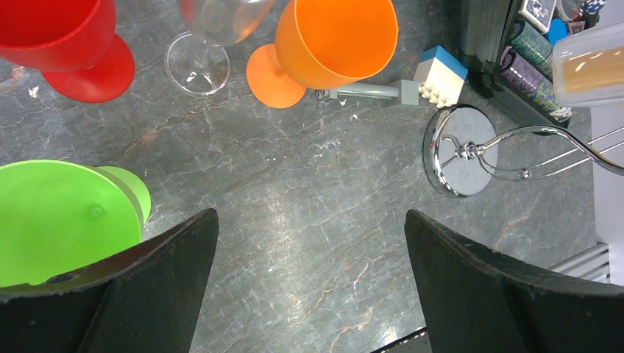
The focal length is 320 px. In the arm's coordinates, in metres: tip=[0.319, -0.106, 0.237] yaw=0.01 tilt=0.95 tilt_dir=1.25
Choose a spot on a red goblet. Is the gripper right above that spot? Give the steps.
Red goblet: at (59, 45)
Spot straight below the gripper: (232, 193)
Error right in the picture ≈ -0.112 m
Error up in the picture ≈ 0.085 m
Picture right, in the arm's axes = (cos(yaw), sin(yaw)) = (cos(0.01), sin(0.01)) = (1.000, 0.010)
Picture up, in the arm's axes = (-sin(yaw), cos(yaw)) = (-0.010, 1.000)
Move = error right * picture right + error up * picture up = -0.112 * (1.000, 0.010) + 0.085 * (-0.010, 1.000) = (-0.113, 0.084) m
Goal = tip + move = (0.319, -0.106) + (-0.113, 0.084) = (0.206, -0.022) m
Distance to move = sqrt((-0.113)^2 + 0.084^2) = 0.141 m
Lined up (within 0.02 m)? 0.141 >= 0.02, so no
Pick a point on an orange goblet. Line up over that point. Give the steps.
Orange goblet: at (336, 36)
Spot straight below the gripper: (232, 193)
Error right in the picture ≈ 0.074 m
Error up in the picture ≈ 0.145 m
Picture right, in the arm's axes = (cos(yaw), sin(yaw)) = (cos(0.01), sin(0.01)) = (1.000, 0.010)
Picture up, in the arm's axes = (-sin(yaw), cos(yaw)) = (-0.010, 1.000)
Move = error right * picture right + error up * picture up = 0.074 * (1.000, 0.010) + 0.145 * (-0.010, 1.000) = (0.073, 0.146) m
Goal = tip + move = (0.319, -0.106) + (0.073, 0.146) = (0.392, 0.040) m
Distance to move = sqrt(0.073^2 + 0.146^2) = 0.163 m
Lined up before moving (within 0.02 m)? 0.163 >= 0.02, so no
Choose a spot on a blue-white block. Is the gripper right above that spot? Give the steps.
Blue-white block: at (441, 71)
Spot straight below the gripper: (232, 193)
Error right in the picture ≈ 0.278 m
Error up in the picture ≈ 0.162 m
Picture right, in the arm's axes = (cos(yaw), sin(yaw)) = (cos(0.01), sin(0.01)) = (1.000, 0.010)
Picture up, in the arm's axes = (-sin(yaw), cos(yaw)) = (-0.010, 1.000)
Move = error right * picture right + error up * picture up = 0.278 * (1.000, 0.010) + 0.162 * (-0.010, 1.000) = (0.276, 0.165) m
Goal = tip + move = (0.319, -0.106) + (0.276, 0.165) = (0.595, 0.059) m
Distance to move = sqrt(0.276^2 + 0.165^2) = 0.322 m
Lined up (within 0.02 m)? 0.322 >= 0.02, so no
